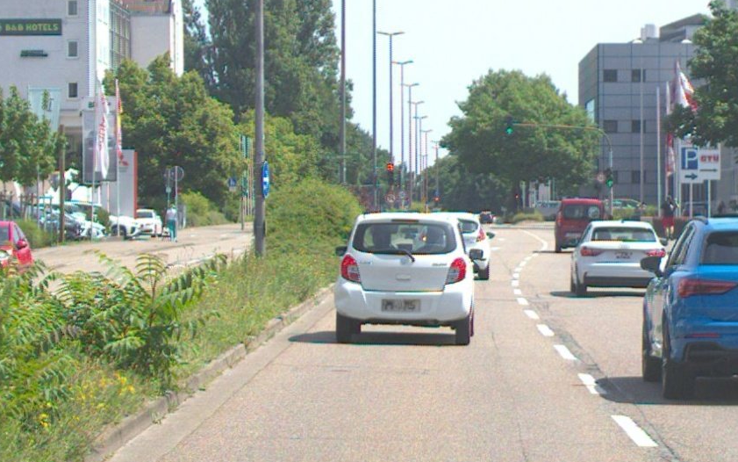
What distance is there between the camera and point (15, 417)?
14983 millimetres

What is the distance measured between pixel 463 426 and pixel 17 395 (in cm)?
763

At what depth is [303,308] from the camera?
129ft

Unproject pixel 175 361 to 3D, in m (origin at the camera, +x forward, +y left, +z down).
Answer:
(23.20, 1.50, 1.00)

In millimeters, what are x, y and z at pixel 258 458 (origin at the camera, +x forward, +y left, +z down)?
(19092, 704, 1429)

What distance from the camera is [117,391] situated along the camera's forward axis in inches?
786

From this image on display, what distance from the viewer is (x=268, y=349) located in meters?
31.6

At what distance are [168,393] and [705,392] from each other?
5.10 meters

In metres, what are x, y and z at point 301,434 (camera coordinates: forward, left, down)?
(21.18, 0.47, 1.42)

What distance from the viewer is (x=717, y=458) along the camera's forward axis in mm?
19733

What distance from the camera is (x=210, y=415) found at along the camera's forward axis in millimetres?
22890

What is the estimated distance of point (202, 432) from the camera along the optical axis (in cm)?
2116

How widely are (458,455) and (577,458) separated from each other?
0.78m

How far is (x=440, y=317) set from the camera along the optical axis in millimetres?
34291

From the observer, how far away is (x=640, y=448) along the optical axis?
67.5 feet
